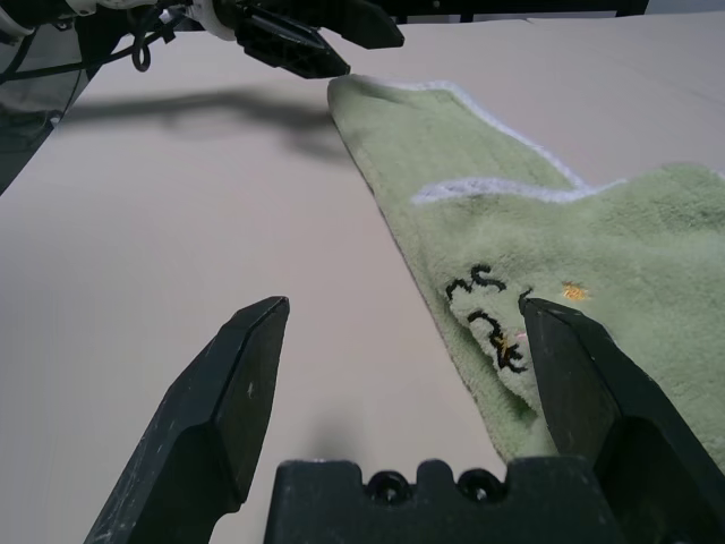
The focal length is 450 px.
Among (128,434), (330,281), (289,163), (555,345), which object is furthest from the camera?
(289,163)

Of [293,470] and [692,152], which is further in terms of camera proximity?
[692,152]

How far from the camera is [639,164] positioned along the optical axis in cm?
33.1

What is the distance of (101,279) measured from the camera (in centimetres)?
20.4

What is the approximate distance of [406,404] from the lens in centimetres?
16.4

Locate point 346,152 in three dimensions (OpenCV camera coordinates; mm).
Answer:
(-8, -91, 320)

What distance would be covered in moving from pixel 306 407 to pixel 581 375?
9.8cm

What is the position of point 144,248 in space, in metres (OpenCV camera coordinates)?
(-0.107, -0.015, 0.223)

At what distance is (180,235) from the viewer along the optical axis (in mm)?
234

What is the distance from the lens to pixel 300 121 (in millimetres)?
357

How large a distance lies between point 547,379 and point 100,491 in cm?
13.2

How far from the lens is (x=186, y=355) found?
0.174 meters

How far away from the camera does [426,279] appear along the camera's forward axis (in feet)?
0.688

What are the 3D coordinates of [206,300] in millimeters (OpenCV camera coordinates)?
(-67, 10, 198)

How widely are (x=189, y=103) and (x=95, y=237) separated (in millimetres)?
197

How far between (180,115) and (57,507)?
1.007 feet

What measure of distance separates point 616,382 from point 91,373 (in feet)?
0.556

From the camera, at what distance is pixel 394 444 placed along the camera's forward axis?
0.151 meters

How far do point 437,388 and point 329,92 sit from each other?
28.8 cm

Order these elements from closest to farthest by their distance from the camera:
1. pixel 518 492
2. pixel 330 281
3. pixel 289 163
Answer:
pixel 518 492
pixel 330 281
pixel 289 163

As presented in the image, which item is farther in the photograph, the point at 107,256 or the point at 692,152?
the point at 692,152

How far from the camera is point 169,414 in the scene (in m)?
0.078

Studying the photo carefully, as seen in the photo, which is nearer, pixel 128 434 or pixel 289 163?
pixel 128 434
